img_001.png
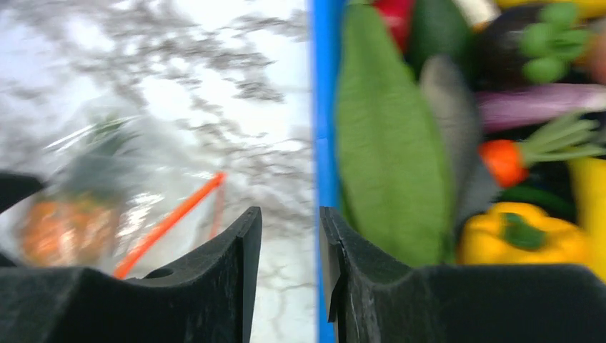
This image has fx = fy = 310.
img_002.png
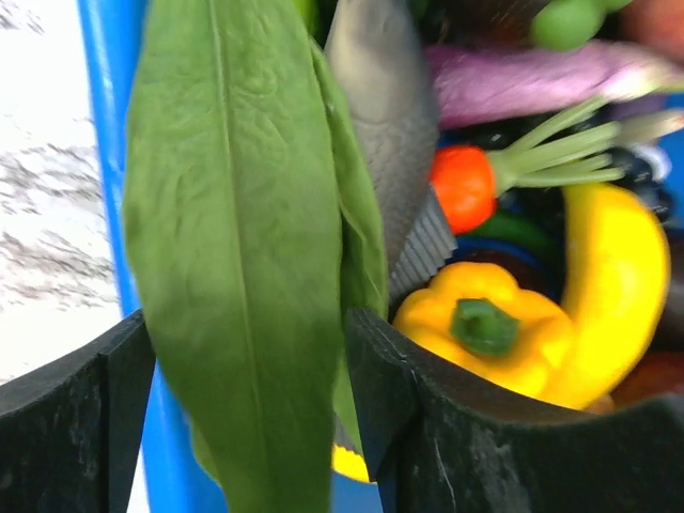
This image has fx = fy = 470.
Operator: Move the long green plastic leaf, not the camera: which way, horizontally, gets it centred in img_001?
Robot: Left.
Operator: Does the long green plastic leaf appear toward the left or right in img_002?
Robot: Left.
